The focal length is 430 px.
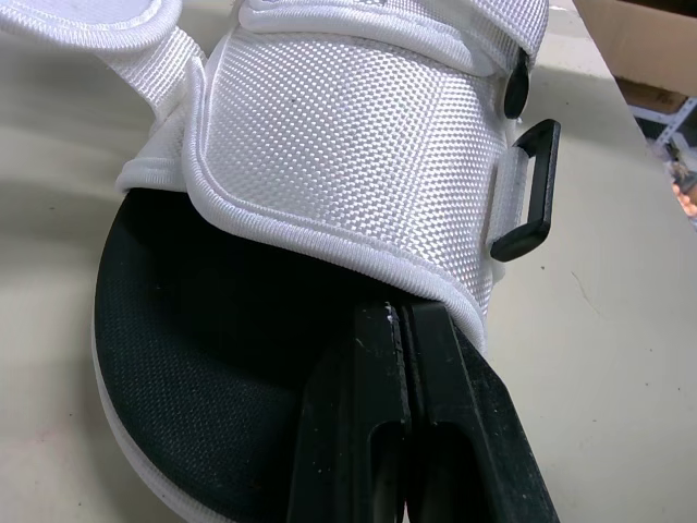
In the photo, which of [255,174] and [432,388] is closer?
[432,388]

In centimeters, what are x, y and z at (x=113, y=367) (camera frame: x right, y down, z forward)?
(-5.0, 2.1, 8.9)

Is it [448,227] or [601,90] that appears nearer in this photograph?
[448,227]

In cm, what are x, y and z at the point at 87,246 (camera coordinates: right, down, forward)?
(-7.4, -0.5, 11.9)

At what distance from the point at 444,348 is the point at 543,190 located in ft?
0.15

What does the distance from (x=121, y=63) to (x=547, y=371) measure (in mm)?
148

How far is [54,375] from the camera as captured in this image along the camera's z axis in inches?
3.82

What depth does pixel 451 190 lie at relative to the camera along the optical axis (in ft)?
0.30

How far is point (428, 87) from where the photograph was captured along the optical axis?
100 millimetres

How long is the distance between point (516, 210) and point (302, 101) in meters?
0.06

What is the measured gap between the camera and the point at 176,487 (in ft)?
0.26

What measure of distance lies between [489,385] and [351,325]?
25 millimetres

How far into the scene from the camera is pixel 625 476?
0.10m

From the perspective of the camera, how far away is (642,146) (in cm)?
22.0

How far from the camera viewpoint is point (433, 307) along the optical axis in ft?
0.24

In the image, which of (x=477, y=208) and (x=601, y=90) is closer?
(x=477, y=208)

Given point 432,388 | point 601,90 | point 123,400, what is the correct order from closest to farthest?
point 432,388 < point 123,400 < point 601,90

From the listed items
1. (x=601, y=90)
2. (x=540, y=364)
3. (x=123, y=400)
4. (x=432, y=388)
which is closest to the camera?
(x=432, y=388)

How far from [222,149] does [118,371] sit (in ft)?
0.17

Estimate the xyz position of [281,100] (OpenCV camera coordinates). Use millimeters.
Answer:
(-16, -37, 95)

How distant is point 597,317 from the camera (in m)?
0.14

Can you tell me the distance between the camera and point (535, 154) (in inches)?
4.09

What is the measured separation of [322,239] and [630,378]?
10.6cm
